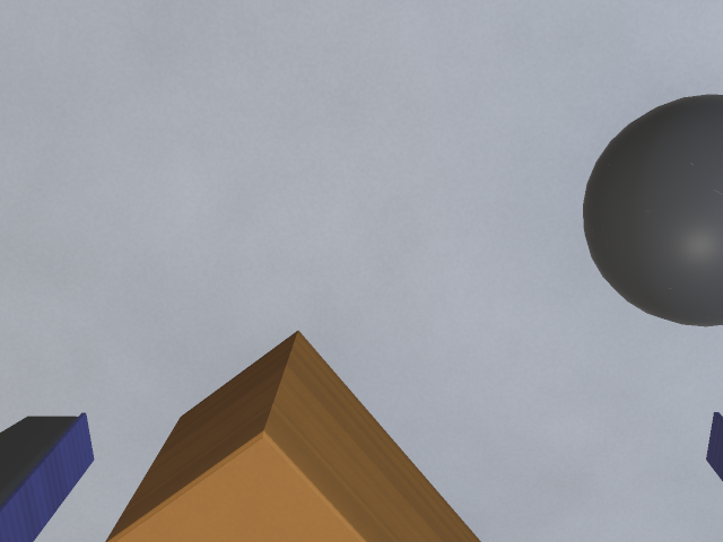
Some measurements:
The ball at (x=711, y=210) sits 10.2 cm from the camera.
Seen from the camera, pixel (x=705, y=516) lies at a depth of 16.5 cm.
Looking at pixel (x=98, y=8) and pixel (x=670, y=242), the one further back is pixel (x=98, y=8).
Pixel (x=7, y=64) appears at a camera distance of 14.0 cm.
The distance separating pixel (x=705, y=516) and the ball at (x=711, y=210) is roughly 10.1 cm.
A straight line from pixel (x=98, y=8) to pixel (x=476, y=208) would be 8.8 cm long.
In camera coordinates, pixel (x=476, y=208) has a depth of 14.5 cm.
